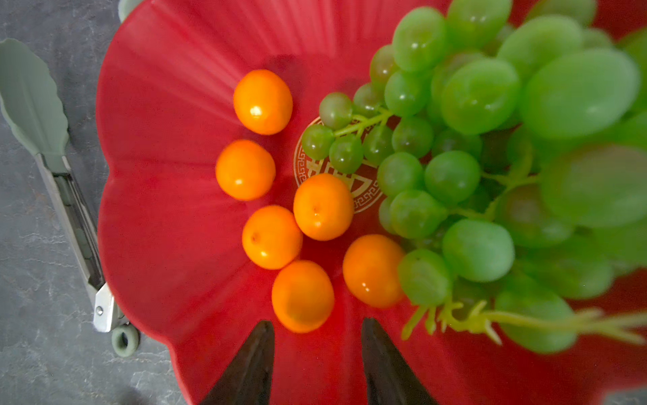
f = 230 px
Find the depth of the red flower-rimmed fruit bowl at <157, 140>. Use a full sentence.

From the viewpoint of this photo, the red flower-rimmed fruit bowl at <157, 140> is 131 mm away.

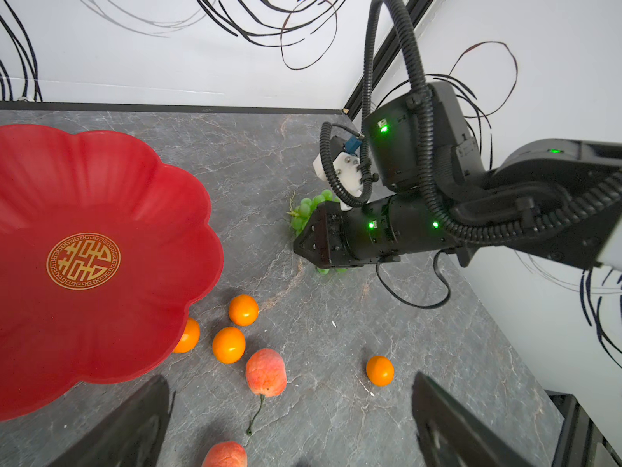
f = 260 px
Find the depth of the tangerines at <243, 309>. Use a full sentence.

From the viewpoint of this photo, the tangerines at <243, 309> is 278 mm away.

